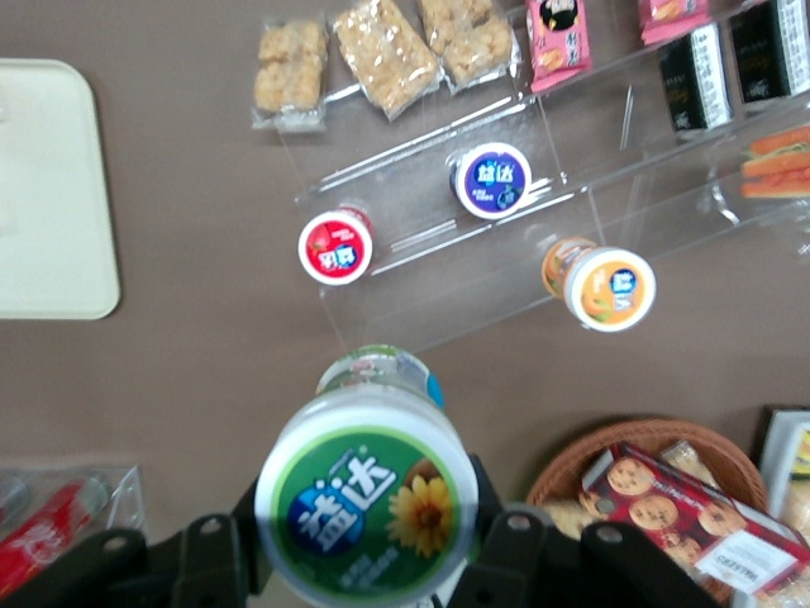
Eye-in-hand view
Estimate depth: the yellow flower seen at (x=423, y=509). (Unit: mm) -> I'd say 115 millimeters.
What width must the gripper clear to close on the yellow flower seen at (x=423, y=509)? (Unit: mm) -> 15 millimeters, roughly.
